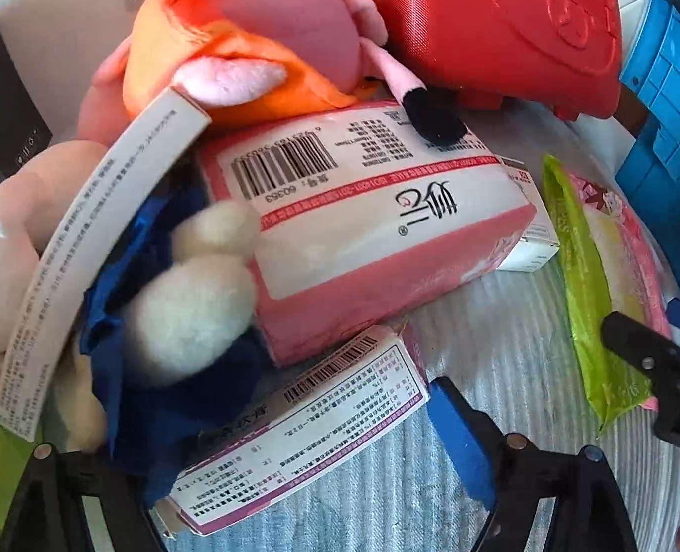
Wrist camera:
lens-to-pixel [337, 118] distance	0.116 m
pixel [350, 214] ↔ pixel [347, 474] distance	0.100 m
pixel [425, 183] / pixel [322, 229] distance	0.043 m
